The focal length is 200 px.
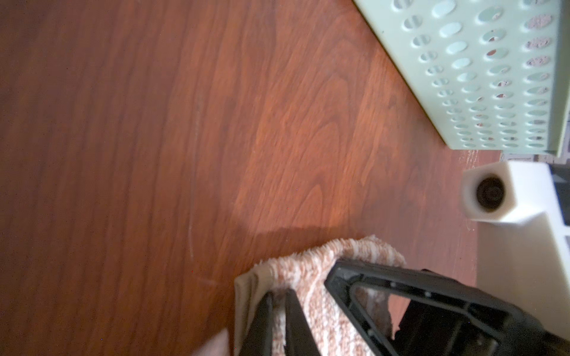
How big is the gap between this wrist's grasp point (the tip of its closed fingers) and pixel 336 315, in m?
0.047

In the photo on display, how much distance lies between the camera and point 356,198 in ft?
0.460

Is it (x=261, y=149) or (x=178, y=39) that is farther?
(x=261, y=149)

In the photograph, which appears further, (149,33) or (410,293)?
(410,293)

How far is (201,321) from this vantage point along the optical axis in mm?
83

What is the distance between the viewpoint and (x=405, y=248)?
0.643 ft

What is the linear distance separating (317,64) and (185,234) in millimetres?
101

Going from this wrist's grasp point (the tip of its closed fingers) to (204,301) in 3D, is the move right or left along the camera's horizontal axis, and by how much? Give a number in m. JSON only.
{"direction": "left", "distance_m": 0.032}

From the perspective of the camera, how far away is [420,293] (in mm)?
110

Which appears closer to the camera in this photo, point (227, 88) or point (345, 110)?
point (227, 88)

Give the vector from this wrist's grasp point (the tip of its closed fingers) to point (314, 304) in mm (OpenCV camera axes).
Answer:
(18, 13, 15)

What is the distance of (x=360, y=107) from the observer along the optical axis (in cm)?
13.3

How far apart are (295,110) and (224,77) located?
3.8cm

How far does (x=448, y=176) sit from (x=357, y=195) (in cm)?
19.6

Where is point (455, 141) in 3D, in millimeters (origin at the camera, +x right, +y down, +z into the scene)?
(187, -41, 214)

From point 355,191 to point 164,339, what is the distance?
0.124m

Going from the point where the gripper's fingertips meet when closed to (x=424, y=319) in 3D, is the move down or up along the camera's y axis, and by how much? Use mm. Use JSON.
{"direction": "down", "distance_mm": 25}

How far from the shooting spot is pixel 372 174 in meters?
0.149

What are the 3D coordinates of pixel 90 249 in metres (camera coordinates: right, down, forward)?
(-0.058, 0.019, 0.061)

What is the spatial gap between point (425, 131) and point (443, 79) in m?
0.062

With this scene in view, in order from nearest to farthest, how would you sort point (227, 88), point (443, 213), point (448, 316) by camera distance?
1. point (227, 88)
2. point (448, 316)
3. point (443, 213)

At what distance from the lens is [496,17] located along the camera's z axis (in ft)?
0.325

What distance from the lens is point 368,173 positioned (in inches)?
5.73

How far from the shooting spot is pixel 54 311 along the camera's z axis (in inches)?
2.26

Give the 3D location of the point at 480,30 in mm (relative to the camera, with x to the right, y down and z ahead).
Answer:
(105, -75, 106)

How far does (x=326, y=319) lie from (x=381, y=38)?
16.8 cm

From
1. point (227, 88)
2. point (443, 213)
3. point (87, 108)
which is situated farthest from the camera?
point (443, 213)
